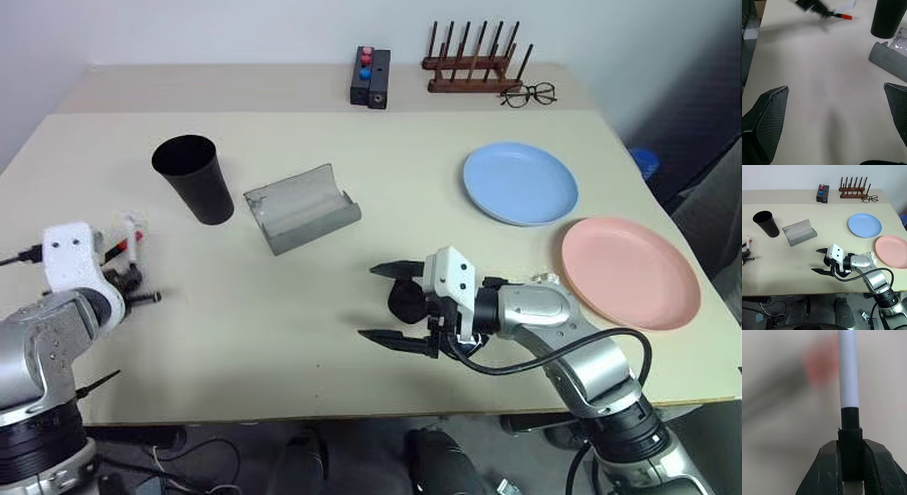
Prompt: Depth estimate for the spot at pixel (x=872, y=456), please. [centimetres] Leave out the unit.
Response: 7.6

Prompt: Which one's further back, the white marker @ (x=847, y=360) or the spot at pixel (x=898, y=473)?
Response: white marker @ (x=847, y=360)

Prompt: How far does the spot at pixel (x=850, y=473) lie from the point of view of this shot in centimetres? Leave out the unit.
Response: 8.8

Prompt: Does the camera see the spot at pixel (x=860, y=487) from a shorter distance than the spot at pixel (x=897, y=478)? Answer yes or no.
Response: No.

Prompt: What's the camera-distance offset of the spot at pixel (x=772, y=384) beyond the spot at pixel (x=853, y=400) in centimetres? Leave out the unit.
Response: 6.1

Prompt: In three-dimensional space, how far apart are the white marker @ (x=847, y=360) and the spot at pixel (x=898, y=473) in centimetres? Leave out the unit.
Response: 5.4

